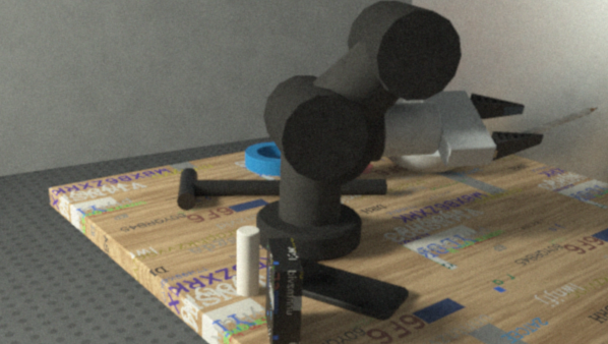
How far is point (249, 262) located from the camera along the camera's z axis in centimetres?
72.6

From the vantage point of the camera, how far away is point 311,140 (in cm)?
78.5

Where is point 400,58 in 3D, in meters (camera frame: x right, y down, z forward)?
(0.109, -0.128, 0.778)

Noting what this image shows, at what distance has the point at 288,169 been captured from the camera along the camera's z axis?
0.83m

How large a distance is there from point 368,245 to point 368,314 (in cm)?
17.8

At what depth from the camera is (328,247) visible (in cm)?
82.3

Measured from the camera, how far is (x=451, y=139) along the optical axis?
2.785 feet

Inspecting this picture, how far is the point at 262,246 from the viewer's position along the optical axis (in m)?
0.85

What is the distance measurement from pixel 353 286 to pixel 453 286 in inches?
4.78

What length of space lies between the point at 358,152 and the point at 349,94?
0.224 feet

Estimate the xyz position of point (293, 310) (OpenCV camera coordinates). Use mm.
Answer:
(-10, 128, 626)

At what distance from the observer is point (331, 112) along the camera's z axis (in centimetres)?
77.9

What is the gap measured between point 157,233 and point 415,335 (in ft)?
1.24

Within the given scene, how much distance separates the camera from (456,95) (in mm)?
923

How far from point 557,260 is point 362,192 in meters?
0.30

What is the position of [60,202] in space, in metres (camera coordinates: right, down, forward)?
(-0.356, 0.044, 0.999)

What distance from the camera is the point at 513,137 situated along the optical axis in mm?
878
